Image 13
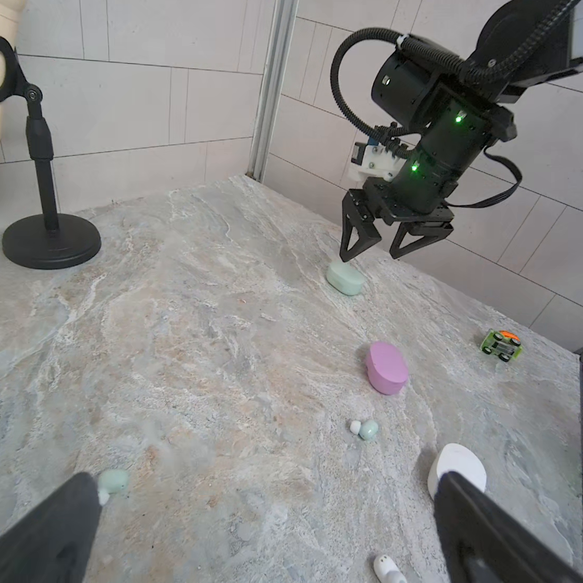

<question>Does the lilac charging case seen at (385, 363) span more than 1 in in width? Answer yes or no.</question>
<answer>Yes.</answer>
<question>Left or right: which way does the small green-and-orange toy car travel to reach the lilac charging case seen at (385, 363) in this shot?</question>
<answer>Left.</answer>
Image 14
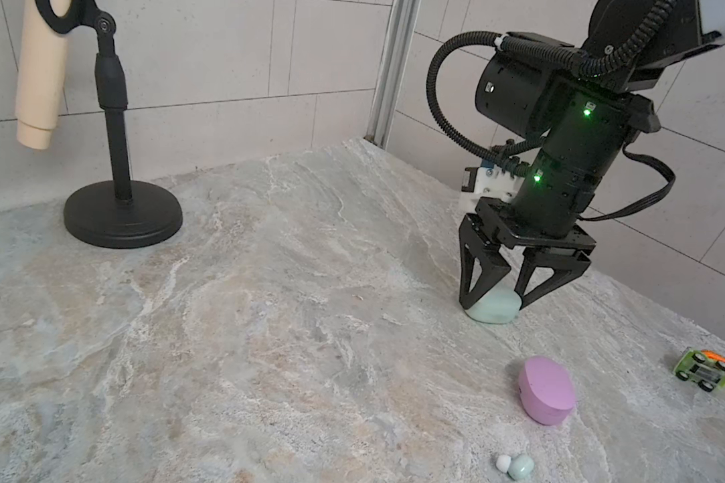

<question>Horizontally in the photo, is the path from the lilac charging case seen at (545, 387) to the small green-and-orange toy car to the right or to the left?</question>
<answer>Right.</answer>
